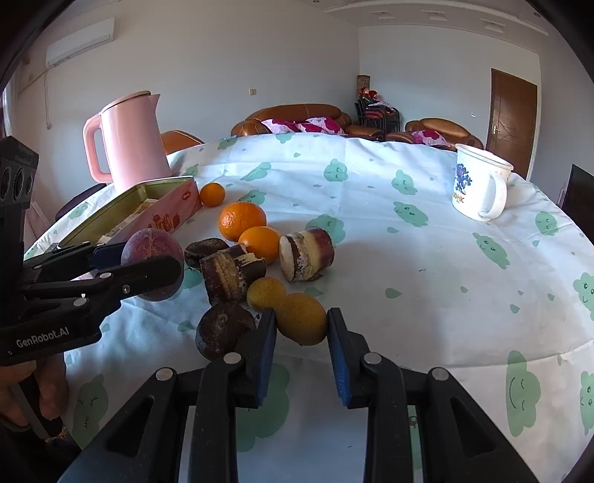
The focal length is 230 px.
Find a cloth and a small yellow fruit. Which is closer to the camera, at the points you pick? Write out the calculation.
Cloth: at (483, 326), depth ≈ 13.0 cm
Small yellow fruit: at (302, 321), depth ≈ 10.6 cm
Depths: 10.6 < 13.0
Closer to the camera: small yellow fruit
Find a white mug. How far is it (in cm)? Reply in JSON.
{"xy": [477, 197], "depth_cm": 23.9}
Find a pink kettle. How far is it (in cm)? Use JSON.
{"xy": [129, 126], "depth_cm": 29.5}
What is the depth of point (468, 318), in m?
0.138
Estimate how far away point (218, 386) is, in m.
0.061
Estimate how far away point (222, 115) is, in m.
2.260
